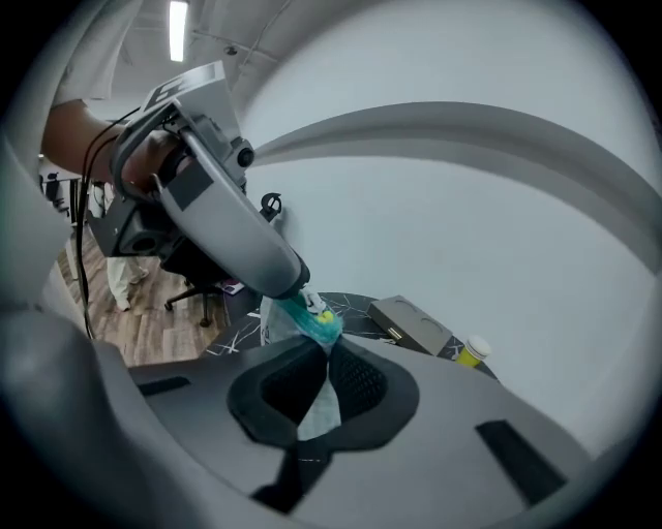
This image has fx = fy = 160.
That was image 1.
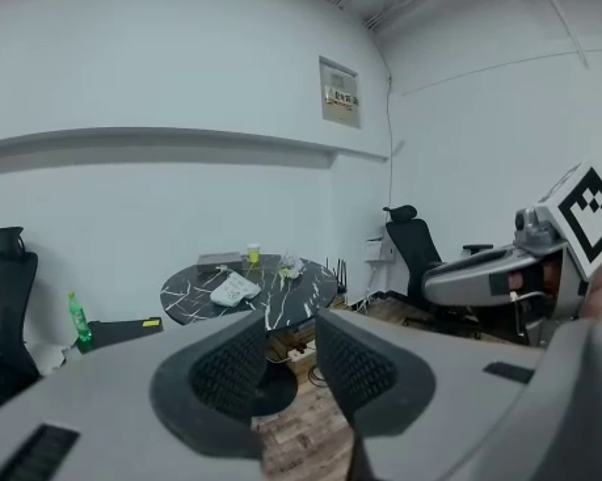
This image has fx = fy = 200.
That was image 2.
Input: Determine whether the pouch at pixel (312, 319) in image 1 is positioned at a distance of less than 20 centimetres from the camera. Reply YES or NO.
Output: YES
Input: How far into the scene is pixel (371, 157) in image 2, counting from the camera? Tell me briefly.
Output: 169.6 centimetres from the camera.
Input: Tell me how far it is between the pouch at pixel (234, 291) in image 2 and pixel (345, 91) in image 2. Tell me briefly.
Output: About 173.7 centimetres, straight-line.
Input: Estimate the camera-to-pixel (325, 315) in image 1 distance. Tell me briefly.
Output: The camera is 10.1 centimetres from pixel (325, 315) in image 1.
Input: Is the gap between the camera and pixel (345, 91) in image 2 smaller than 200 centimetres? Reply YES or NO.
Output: YES
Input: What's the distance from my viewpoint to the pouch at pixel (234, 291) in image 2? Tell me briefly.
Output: 68.2 centimetres, roughly.
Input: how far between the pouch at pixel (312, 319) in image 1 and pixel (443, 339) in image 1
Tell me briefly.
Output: ~47.2 centimetres
